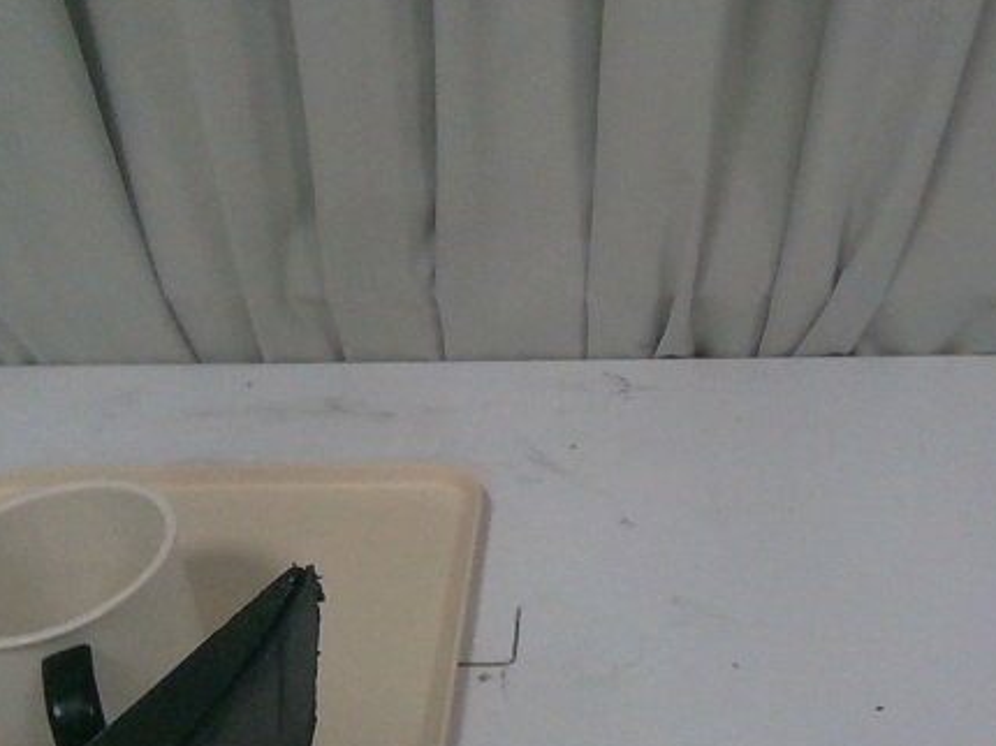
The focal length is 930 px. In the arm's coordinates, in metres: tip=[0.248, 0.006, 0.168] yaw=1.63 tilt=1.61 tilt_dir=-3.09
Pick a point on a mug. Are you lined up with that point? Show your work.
Mug: pixel (56, 661)
Spot straight below the gripper: below the picture
Gap right in the picture ≈ -0.197 m
Gap up in the picture ≈ 0.159 m
Picture right, in the arm's axes = (cos(yaw), sin(yaw)) = (cos(1.63), sin(1.63)) = (-0.059, 0.998)
Picture up, in the arm's axes = (-sin(yaw), cos(yaw)) = (-0.998, -0.059)
Move = gap right × picture right + gap up × picture up = -0.197 × (-0.059, 0.998) + 0.159 × (-0.998, -0.059) = (-0.147, -0.206) m
New position = tip + move = (0.248, 0.006) + (-0.147, -0.206) = (0.101, -0.200) m
Distance to move = √((-0.147)² + (-0.206)²) = 0.253 m
Lined up (within 0.02 m)? 0.253 ≥ 0.02, so no
